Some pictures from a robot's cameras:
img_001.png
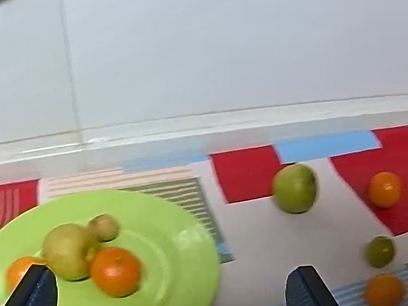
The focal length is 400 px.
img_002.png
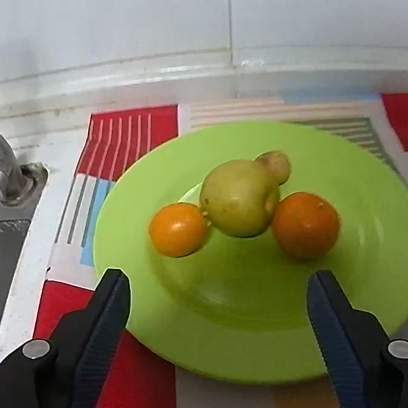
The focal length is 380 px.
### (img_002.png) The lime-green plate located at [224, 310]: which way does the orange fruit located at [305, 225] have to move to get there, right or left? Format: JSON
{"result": "left"}

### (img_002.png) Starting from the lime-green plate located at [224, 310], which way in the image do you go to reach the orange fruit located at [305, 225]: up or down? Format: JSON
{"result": "up"}

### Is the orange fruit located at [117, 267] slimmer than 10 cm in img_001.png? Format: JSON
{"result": true}

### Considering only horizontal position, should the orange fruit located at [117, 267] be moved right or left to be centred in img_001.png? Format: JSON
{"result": "right"}

